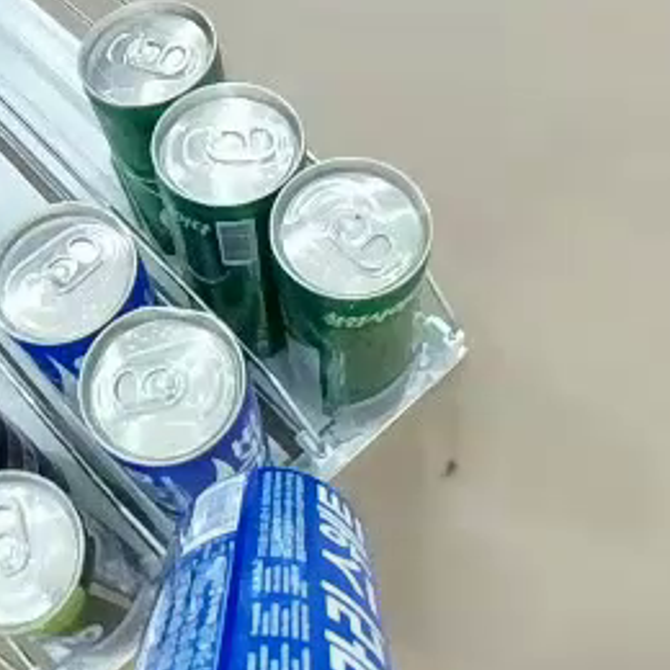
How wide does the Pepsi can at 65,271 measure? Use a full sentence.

The Pepsi can at 65,271 is approximately 5.1 cm in width.

